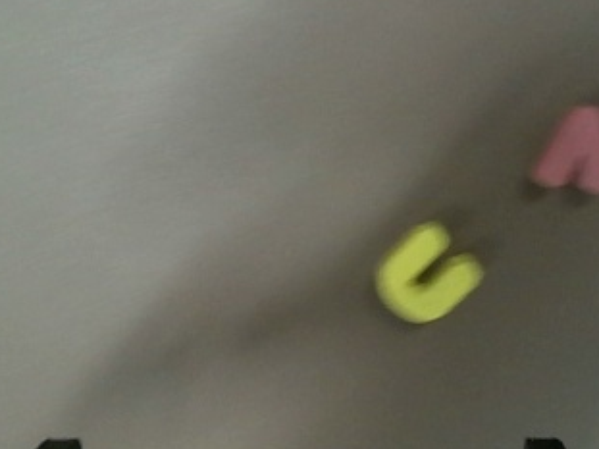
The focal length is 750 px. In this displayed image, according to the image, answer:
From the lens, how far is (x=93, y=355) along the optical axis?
0.227 meters

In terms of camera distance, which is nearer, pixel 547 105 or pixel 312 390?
pixel 547 105

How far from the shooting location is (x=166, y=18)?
20.3cm

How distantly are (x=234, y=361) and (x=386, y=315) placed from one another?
0.155 ft

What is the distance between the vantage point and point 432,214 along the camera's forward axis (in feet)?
0.710

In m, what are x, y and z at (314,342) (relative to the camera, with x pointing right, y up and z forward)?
(0.005, -0.035, 0.226)

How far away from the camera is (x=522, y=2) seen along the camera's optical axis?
20.2 cm

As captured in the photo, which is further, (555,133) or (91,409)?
(91,409)

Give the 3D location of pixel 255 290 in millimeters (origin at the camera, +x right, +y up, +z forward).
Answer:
(-13, -19, 222)

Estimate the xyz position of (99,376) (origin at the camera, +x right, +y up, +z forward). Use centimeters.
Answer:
(-5.9, -4.5, 22.8)

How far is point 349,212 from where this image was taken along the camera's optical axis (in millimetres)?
216

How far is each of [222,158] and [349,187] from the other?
0.037 m

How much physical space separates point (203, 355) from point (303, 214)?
0.170 feet

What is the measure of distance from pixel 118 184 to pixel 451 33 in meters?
0.103

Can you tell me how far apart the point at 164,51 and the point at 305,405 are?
0.112m

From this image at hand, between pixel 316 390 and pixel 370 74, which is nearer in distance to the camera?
pixel 370 74

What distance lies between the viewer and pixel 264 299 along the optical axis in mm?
223

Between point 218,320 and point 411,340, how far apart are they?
0.058m

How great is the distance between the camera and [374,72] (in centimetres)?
20.7

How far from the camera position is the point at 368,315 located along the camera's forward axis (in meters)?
0.224

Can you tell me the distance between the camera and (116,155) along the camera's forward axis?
0.212 metres
